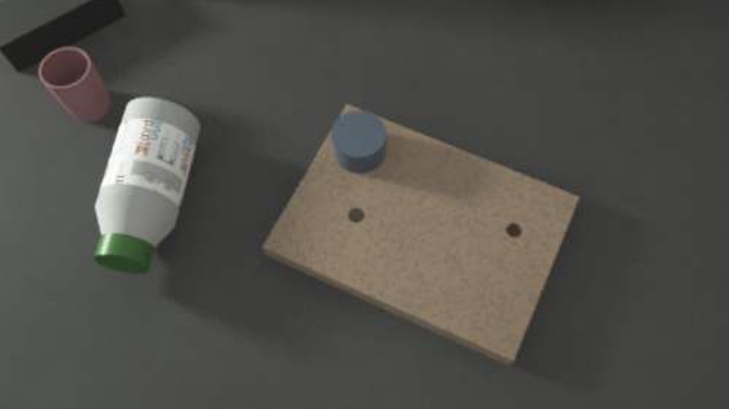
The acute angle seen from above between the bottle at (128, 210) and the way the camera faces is 11 degrees.
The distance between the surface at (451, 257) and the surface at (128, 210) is 19 cm.
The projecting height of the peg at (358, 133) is 2 cm.
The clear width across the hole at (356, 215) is 1 cm.
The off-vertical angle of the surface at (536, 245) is 90 degrees.
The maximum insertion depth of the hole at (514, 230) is 1 cm.
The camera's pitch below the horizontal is 64 degrees.
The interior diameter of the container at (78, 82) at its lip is 3 cm.
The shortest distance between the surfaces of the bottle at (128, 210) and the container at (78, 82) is 3 cm.
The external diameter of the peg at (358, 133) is 3 cm.
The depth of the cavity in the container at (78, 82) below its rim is 3 cm.
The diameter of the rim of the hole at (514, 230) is 1 cm.
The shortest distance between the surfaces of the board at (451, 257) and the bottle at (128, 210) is 5 cm.
